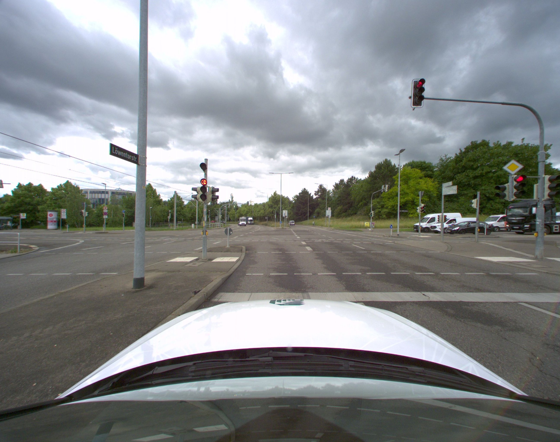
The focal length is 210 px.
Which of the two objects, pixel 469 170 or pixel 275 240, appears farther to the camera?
pixel 469 170

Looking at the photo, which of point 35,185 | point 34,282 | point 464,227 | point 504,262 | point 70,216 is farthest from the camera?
point 35,185

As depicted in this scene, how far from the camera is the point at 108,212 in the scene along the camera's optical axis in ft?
149

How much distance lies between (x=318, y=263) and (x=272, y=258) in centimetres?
197

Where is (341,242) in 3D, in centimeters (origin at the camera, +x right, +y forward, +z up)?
(398, 1448, -156)

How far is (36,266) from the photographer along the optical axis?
292 inches

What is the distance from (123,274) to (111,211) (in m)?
52.3

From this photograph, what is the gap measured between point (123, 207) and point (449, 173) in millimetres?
73911

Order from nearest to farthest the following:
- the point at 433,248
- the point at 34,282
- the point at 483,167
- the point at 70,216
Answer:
1. the point at 34,282
2. the point at 433,248
3. the point at 483,167
4. the point at 70,216

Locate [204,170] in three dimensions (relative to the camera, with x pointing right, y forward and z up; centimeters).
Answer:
(-300, 789, 184)

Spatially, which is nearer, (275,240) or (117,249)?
(117,249)

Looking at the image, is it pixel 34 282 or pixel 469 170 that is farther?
pixel 469 170

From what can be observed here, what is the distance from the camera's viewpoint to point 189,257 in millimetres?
8529

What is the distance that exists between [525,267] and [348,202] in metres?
65.2

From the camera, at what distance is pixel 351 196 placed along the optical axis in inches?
2725

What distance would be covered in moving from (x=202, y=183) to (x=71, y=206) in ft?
184

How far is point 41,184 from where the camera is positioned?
185 ft

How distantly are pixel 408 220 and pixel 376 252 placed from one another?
3953 centimetres

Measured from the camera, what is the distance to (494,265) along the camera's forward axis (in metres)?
6.87

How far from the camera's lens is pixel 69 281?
5462 millimetres

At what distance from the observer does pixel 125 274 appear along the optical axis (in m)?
5.76

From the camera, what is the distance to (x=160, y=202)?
62.8 meters

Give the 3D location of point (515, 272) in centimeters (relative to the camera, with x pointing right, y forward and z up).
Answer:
(665, 601, -149)
